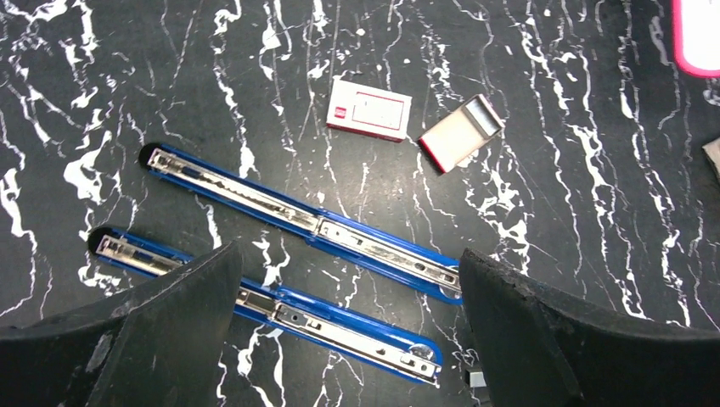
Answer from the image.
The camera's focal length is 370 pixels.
(1) What is the true length of the small red-and-white box at (368, 110), not its size in pixels in inches? Format: JSON
Solution: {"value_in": 3}
(2) Estimate how far from the lens the small red-and-white box at (368, 110) is. Report lengths in inches. Format: JSON
Solution: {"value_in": 12}
(3) teleop here, will the small red-and-white box at (368, 110) fit between the pads at 3 inches open? Format: JSON
Solution: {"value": true}
